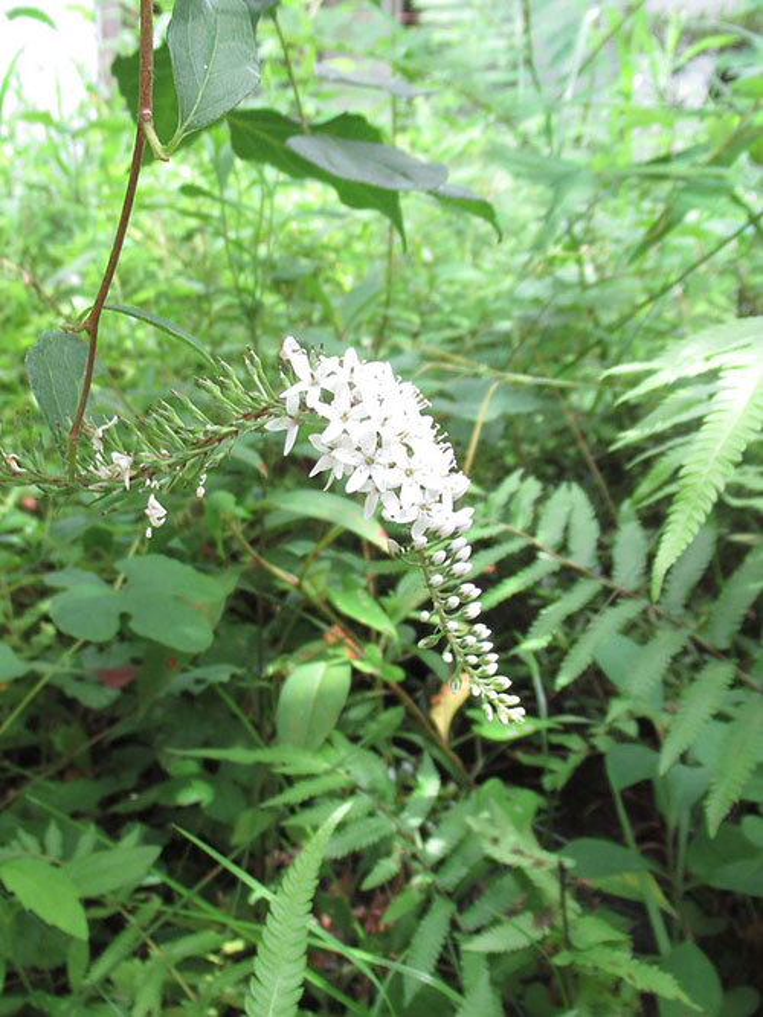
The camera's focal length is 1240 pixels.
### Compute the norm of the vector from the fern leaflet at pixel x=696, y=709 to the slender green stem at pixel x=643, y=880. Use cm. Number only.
5

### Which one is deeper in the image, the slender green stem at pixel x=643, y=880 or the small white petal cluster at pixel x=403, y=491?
slender green stem

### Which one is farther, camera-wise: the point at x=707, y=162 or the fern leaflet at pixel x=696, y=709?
point at x=707, y=162

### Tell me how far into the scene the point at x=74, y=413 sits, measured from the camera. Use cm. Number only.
28

